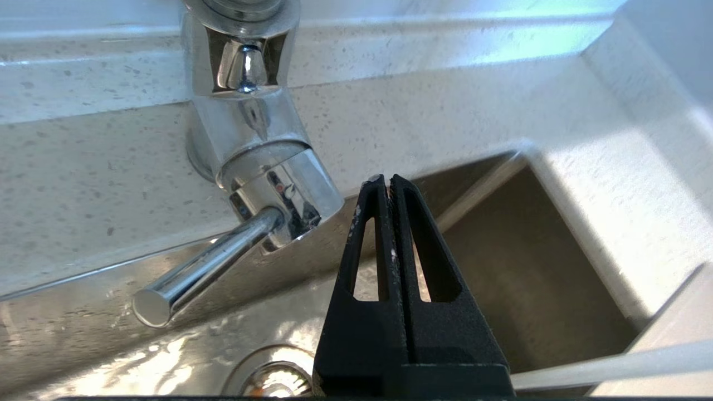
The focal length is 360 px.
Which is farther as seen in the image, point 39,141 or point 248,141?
point 39,141

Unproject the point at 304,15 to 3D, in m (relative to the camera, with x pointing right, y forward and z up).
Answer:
(-0.037, 0.258, 0.134)

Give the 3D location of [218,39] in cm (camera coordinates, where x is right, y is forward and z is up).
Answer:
(-5.8, 15.1, 6.9)

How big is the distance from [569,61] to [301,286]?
1.493 ft

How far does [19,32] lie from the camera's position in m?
0.190

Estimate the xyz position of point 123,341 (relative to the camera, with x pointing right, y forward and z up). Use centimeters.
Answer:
(-22.3, 34.6, -13.2)

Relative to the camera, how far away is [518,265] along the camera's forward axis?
372 mm

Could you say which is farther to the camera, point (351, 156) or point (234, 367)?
point (234, 367)

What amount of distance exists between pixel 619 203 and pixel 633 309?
11.6cm

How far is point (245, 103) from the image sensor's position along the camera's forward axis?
0.586 feet

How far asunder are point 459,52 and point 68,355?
1.481ft

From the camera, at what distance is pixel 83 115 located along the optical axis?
240 mm

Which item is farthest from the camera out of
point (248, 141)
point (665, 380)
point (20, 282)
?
point (665, 380)

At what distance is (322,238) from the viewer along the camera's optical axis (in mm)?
355

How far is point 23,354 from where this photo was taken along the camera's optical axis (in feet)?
0.889

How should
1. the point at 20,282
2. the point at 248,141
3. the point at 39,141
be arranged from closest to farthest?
the point at 248,141
the point at 20,282
the point at 39,141

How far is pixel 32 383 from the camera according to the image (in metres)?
0.330

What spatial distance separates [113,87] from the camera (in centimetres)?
23.4

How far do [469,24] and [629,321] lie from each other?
0.962ft

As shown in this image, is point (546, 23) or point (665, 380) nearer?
point (665, 380)

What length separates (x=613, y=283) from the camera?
319 mm

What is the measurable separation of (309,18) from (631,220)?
0.366m

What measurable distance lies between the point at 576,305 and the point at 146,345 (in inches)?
16.91
